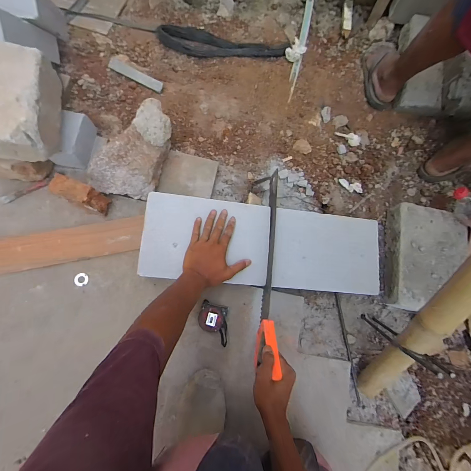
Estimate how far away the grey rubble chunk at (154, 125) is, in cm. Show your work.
Edge pixels: (140, 103), (165, 143)
Real size ≈ 12.1 cm
Size in pixels = sqrt((165 - 140)^2 + (143 - 103)^2) = 47 px
Focal length ≈ 260 px
Distance = focal length * real size / size in pixels = 260 * 12.1 / 47 = 66.9 cm
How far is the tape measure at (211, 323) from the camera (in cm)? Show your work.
Edge pixels: (224, 306), (223, 346)
Real size ≈ 10.1 cm
Size in pixels = sqrt((224 - 223)^2 + (346 - 306)^2) = 40 px
Distance = focal length * real size / size in pixels = 260 * 10.1 / 40 = 65.7 cm
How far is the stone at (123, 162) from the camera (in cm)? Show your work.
Edge pixels: (131, 124), (108, 194)
Real size ≈ 18.5 cm
Size in pixels = sqrt((131 - 108)^2 + (194 - 124)^2) = 74 px
Distance = focal length * real size / size in pixels = 260 * 18.5 / 74 = 65.0 cm
